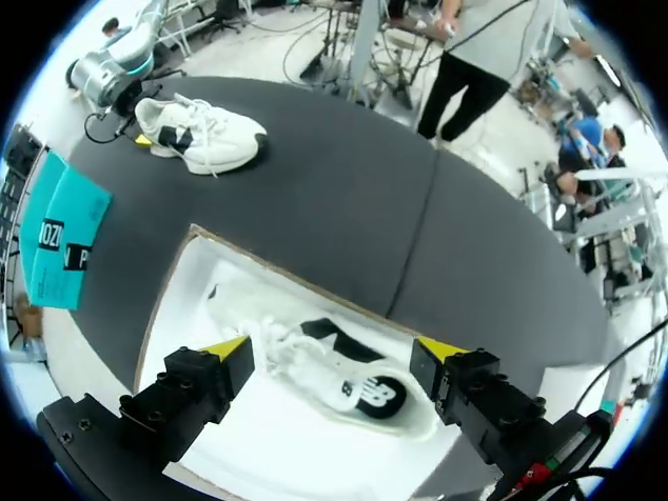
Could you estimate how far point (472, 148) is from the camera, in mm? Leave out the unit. 1374
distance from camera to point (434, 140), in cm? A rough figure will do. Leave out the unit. 130
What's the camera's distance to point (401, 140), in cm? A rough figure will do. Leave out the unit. 37
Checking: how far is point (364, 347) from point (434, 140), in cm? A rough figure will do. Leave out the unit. 154
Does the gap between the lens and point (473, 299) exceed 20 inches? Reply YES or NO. NO
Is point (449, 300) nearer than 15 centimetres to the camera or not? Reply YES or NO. NO
